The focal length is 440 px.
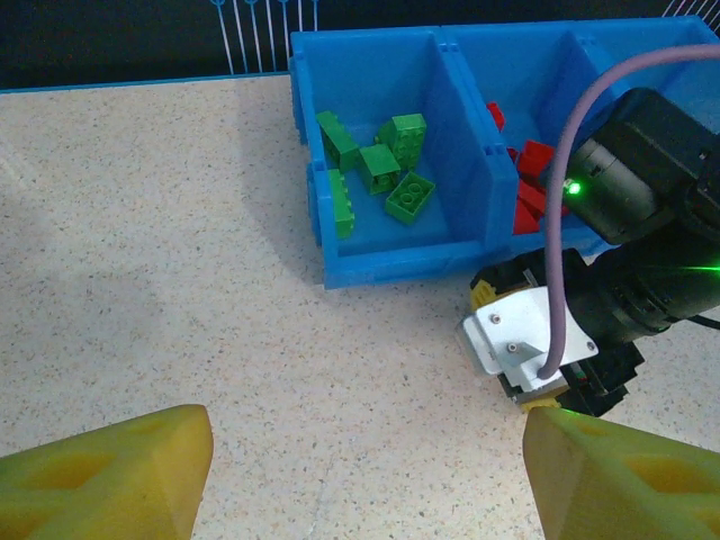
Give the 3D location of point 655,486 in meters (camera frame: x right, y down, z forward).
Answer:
(0.047, 0.035, 0.069)

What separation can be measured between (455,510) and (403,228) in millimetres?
257

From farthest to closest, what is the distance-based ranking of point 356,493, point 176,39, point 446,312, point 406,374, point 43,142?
point 176,39
point 43,142
point 446,312
point 406,374
point 356,493

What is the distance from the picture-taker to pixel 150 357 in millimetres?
373

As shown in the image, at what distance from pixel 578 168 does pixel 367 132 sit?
318 mm

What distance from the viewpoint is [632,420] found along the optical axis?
377 mm

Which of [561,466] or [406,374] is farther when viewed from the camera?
[406,374]

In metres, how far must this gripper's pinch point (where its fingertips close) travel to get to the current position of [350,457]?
0.279

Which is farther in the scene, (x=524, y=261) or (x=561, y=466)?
(x=524, y=261)

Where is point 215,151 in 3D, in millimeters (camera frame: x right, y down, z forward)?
(-162, -132, 488)

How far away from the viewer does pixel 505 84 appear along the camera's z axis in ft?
1.670

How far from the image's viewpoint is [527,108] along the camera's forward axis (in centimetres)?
53.4

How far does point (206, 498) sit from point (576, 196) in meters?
0.329

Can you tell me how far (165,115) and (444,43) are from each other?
0.324m

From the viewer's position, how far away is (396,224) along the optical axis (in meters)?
0.454

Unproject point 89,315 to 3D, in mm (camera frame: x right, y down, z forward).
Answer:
(-241, 41, 387)

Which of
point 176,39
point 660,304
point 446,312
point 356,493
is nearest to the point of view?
point 660,304

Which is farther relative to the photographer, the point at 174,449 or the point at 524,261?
the point at 524,261

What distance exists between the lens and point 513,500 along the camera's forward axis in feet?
1.117

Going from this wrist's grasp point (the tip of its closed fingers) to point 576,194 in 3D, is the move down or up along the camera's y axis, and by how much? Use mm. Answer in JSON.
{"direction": "up", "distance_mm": 76}

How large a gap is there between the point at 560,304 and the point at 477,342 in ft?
0.219

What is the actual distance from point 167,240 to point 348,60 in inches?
10.14

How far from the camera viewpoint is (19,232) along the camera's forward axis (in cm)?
42.1

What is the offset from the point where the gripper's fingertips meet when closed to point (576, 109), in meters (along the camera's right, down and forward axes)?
(0.098, -0.107, 0.105)

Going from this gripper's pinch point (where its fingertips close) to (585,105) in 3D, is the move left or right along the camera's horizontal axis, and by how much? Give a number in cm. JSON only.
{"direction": "right", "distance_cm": 10.1}

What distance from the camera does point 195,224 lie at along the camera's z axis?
0.440 meters

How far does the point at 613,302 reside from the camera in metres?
0.263
